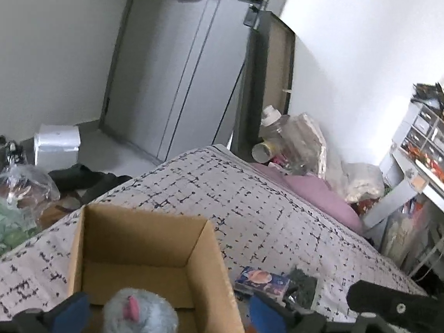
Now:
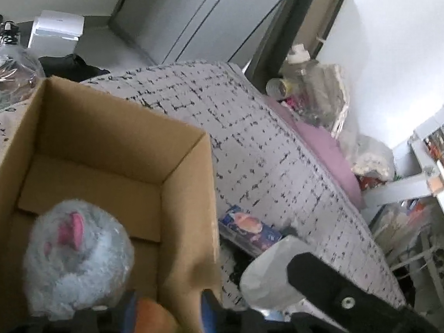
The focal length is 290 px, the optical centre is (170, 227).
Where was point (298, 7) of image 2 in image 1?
[257, 73]
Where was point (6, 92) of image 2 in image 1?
[26, 208]
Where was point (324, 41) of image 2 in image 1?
[290, 90]
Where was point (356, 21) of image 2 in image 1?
[312, 60]
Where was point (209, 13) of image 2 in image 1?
[186, 96]
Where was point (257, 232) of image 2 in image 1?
[267, 282]
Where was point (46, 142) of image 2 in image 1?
[92, 252]
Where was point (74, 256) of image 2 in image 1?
[135, 325]
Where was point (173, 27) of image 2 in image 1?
[158, 118]
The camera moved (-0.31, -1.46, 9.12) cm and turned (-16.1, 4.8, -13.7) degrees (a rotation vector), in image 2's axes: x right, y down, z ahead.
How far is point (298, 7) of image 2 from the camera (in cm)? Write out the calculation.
Same point in image 1: (257, 73)
Lens distortion: too large to triangulate
Depth by eye ≈ 50.6 cm
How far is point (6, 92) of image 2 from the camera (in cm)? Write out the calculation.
Same point in image 1: (26, 208)
Lens distortion: too large to triangulate
Depth by eye ≈ 77.5 cm
